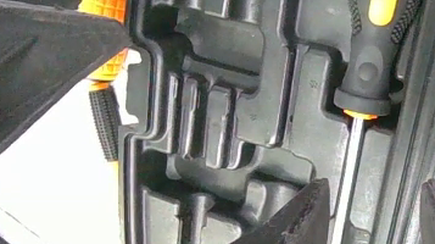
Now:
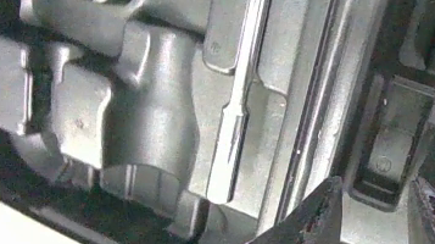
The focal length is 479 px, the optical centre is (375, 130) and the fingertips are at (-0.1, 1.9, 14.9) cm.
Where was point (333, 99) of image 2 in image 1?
[406, 236]
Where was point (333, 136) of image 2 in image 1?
out of view
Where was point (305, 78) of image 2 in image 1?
[385, 224]
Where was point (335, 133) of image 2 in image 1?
out of view
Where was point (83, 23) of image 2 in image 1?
[219, 184]
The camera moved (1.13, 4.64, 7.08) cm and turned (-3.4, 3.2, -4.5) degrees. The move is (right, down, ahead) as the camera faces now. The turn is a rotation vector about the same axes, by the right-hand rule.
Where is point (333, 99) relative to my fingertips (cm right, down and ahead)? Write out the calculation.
In image 1: (406, 236)
Lens distortion: small
With the camera's turn undone = (406, 236) rotated by (3.4, -3.2, 4.5) degrees = (372, 207)
Shift in y = 207 - 99 = 108 px
Pixels from centre = 207 - 130 = 77 px
Depth = (focal length * move down - pixels from centre * move ahead) / shift = (479 * 4.64 - 77 * 7.08) / 108 = (2222.56 - 545.16) / 108 = 1677.4 / 108 = 15.5 cm
Right of the camera = (x - centre x) * depth / focal length = (333 - 375) * 15.5 / 479 = -1.4 cm
Down from the camera = (y - centre y) * depth / focal length = (99 - 130) * 15.5 / 479 = -1.0 cm
From the fingertips = (right, down, depth) - fingertips = (-1.4, -1.0, 15.5) - (-0.1, 1.9, 14.9) = (-1.3, -2.9, 0.6) cm
Between the fingers? no
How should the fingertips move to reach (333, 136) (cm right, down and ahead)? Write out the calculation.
In image 1: out of view, so can't triangulate
Depth ~ 15.2 cm
Right of the camera = (x - centre x) * depth / focal length = (333 - 375) * 15.2 / 479 = -1.3 cm
Down from the camera = (y - centre y) * depth / focal length = (136 - 130) * 15.2 / 479 = 0.2 cm
From the fingertips = (right, down, depth) - fingertips = (-1.3, 0.2, 15.2) - (-0.1, 1.9, 14.9) = (-1.2, -1.7, 0.3) cm
Between the fingers? maybe
